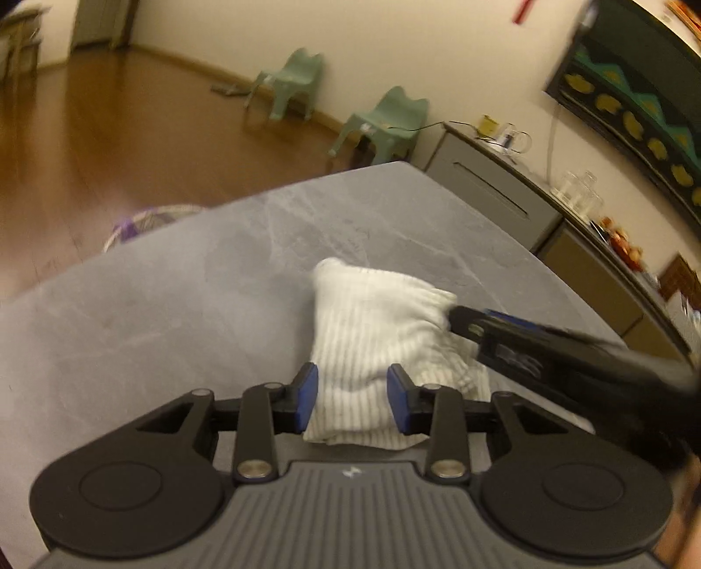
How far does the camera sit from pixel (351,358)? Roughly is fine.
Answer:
Roughly 161 millimetres from the viewpoint.
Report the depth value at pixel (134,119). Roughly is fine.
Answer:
Maybe 1273 millimetres.
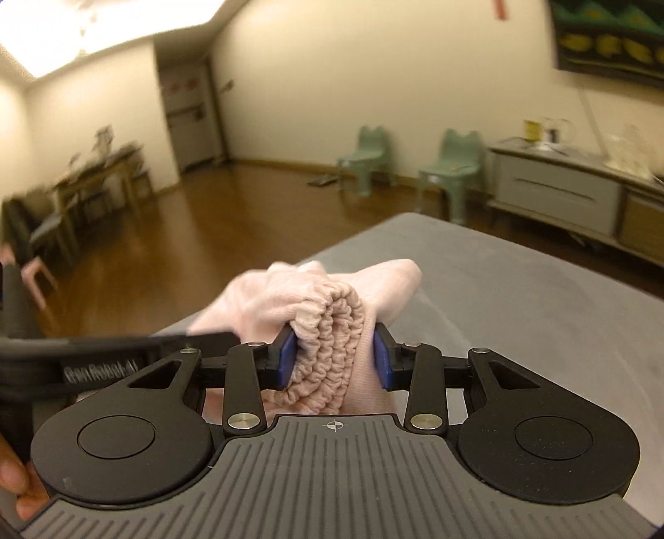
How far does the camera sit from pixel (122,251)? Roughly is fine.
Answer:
Roughly 2137 millimetres from the viewpoint.
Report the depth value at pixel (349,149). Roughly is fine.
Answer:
Maybe 2442 millimetres.
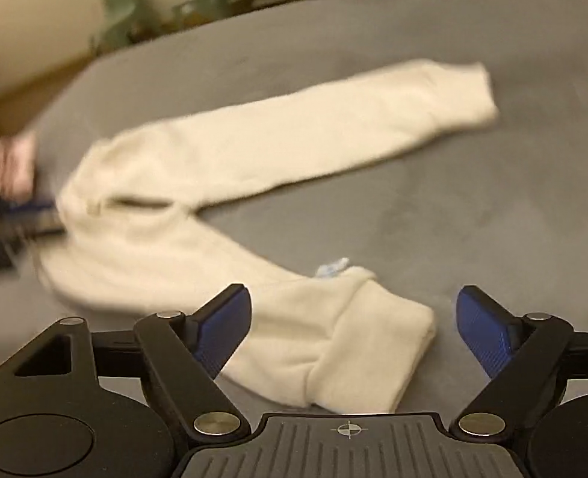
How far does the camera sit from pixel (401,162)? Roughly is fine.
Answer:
Roughly 301 millimetres from the viewpoint.
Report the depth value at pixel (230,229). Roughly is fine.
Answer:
Maybe 333 millimetres.
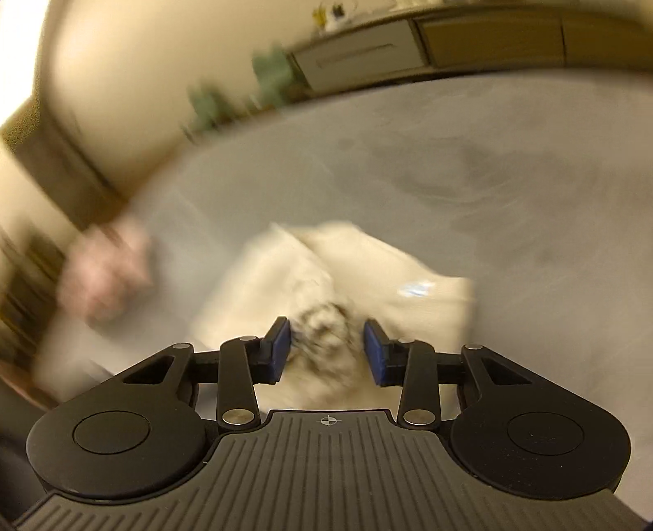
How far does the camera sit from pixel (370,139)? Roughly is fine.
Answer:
Roughly 344 millimetres from the viewpoint.
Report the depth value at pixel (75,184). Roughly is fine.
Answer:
Maybe 3585 millimetres.
